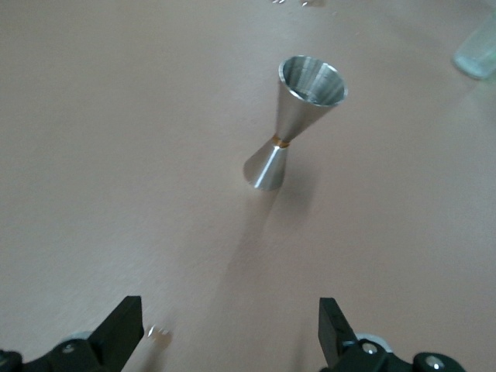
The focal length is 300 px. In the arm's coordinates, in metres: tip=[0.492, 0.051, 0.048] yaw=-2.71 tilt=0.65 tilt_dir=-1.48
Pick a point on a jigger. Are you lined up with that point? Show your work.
Jigger: pixel (312, 87)
Where the gripper would land, going straight down: (216, 316)
Offset right in the image ~ 0.050 m
Offset up in the image ~ 0.143 m
Image right, in the arm's axes = (cos(yaw), sin(yaw)) = (cos(-2.71), sin(-2.71)) = (-0.908, -0.418)
Image up, in the arm's axes = (-sin(yaw), cos(yaw)) = (0.418, -0.908)
Move = offset right * image right + offset up * image up = 0.050 * (-0.908, -0.418) + 0.143 * (0.418, -0.908) = (0.014, -0.151) m
Goal = tip + move = (0.492, 0.051) + (0.014, -0.151) = (0.506, -0.100) m
Length of the move = sqrt(0.014**2 + (-0.151)**2) = 0.152 m
Lined up (within 0.02 m)? 0.152 >= 0.02, so no
